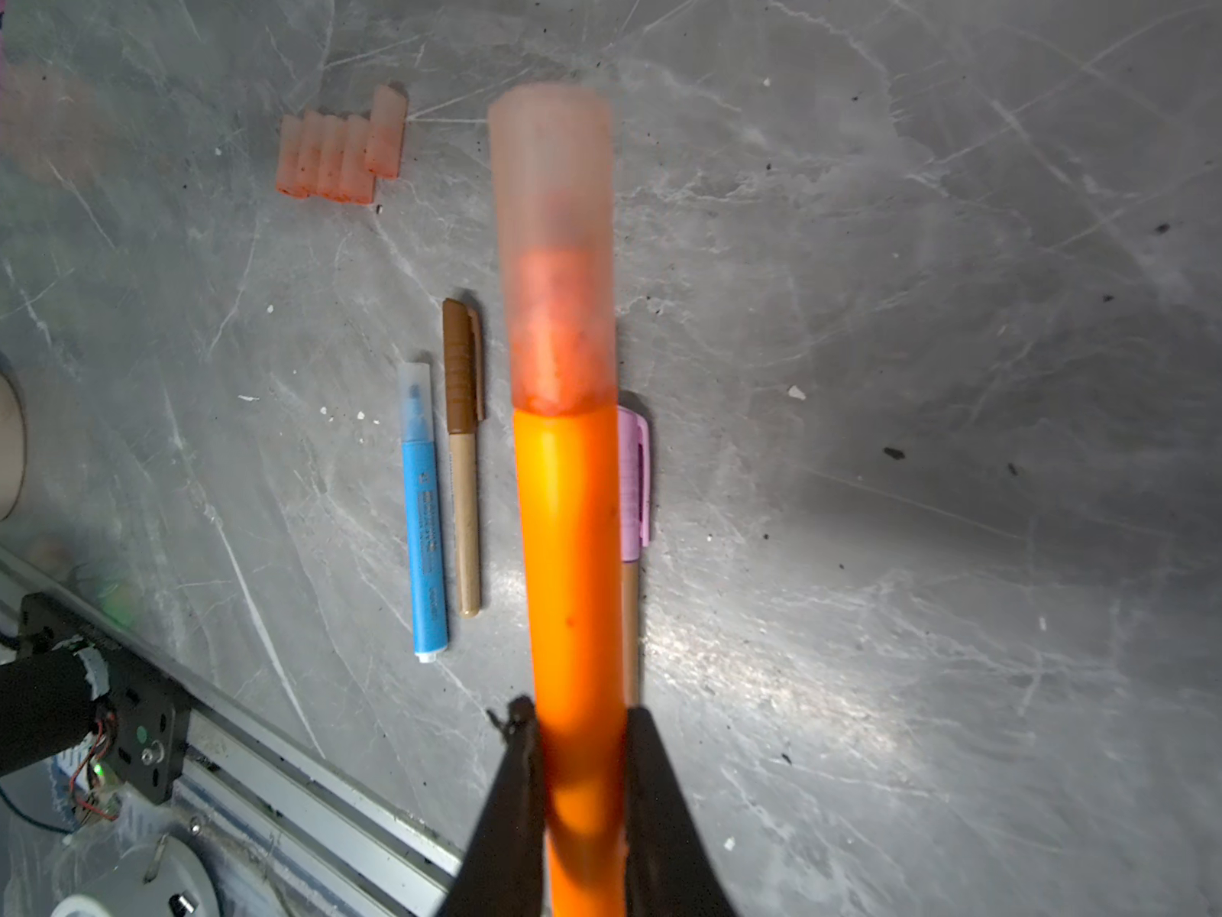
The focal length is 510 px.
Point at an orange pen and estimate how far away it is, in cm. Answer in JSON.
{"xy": [548, 119], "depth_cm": 5.6}
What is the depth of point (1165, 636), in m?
0.15
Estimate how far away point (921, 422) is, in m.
0.17
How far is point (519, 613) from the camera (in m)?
0.24
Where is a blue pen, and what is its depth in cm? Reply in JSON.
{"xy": [416, 399], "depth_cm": 24.5}
